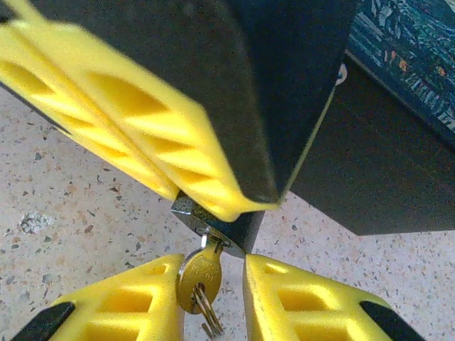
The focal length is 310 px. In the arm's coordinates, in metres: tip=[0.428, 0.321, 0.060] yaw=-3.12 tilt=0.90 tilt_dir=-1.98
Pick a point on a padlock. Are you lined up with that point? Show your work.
Padlock: pixel (220, 230)
Going straight down, the gripper lands at: (214, 269)
Gap right in the picture ≈ -0.006 m
Gap up in the picture ≈ 0.010 m
Picture right, in the arm's axes = (cos(yaw), sin(yaw)) = (cos(-3.12), sin(-3.12)) = (-1.000, -0.022)
Picture up, in the arm's axes = (-sin(yaw), cos(yaw)) = (0.022, -1.000)
Move = gap right × picture right + gap up × picture up = -0.006 × (-1.000, -0.022) + 0.010 × (0.022, -1.000) = (0.006, -0.010) m
Goal = tip + move = (0.428, 0.321) + (0.006, -0.010) = (0.434, 0.311) m
Distance to move = √(0.006² + (-0.010)²) = 0.012 m
Lined up (within 0.02 m)? 0.012 < 0.02, so yes
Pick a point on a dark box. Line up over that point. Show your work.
Dark box: pixel (405, 50)
Going straight down, the gripper lands at: (214, 269)
Gap right in the picture ≈ 0.052 m
Gap up in the picture ≈ 0.069 m
Picture right, in the arm's axes = (cos(yaw), sin(yaw)) = (cos(-3.12), sin(-3.12)) = (-1.000, -0.022)
Picture up, in the arm's axes = (-sin(yaw), cos(yaw)) = (0.022, -1.000)
Move = gap right × picture right + gap up × picture up = 0.052 × (-1.000, -0.022) + 0.069 × (0.022, -1.000) = (-0.050, -0.070) m
Goal = tip + move = (0.428, 0.321) + (-0.050, -0.070) = (0.378, 0.251) m
Distance to move = √((-0.050)² + (-0.070)²) = 0.086 m
Lined up before the move (within 0.02 m)? 0.086 ≥ 0.02, so no
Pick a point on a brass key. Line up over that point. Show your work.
Brass key: pixel (199, 277)
Going straight down, the gripper lands at: (214, 269)
Gap right in the picture ≈ -0.009 m
Gap up in the picture ≈ -0.002 m
Picture right, in the arm's axes = (cos(yaw), sin(yaw)) = (cos(-3.12), sin(-3.12)) = (-1.000, -0.022)
Picture up, in the arm's axes = (-sin(yaw), cos(yaw)) = (0.022, -1.000)
Move = gap right × picture right + gap up × picture up = -0.009 × (-1.000, -0.022) + (-0.002) × (0.022, -1.000) = (0.009, 0.002) m
Goal = tip + move = (0.428, 0.321) + (0.009, 0.002) = (0.437, 0.323) m
Distance to move = √(0.009² + 0.002²) = 0.009 m
Lined up before the move (within 0.02 m)? 0.009 < 0.02, so yes
